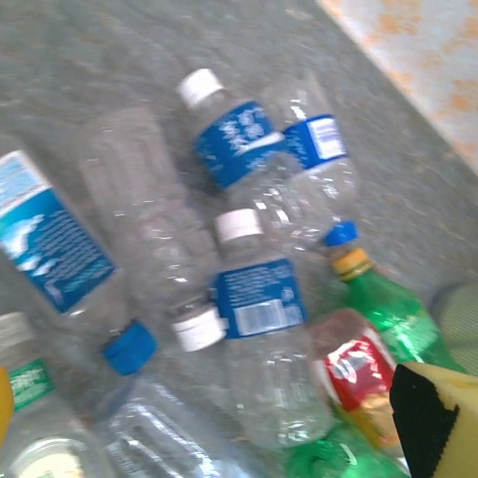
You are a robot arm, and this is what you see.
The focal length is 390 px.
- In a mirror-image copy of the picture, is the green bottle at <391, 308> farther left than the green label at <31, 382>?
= yes
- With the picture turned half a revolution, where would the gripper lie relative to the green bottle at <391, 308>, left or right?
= right
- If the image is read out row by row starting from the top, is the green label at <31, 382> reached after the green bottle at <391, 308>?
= yes
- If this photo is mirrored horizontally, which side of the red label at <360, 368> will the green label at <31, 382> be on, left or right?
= right
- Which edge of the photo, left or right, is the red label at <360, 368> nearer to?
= right
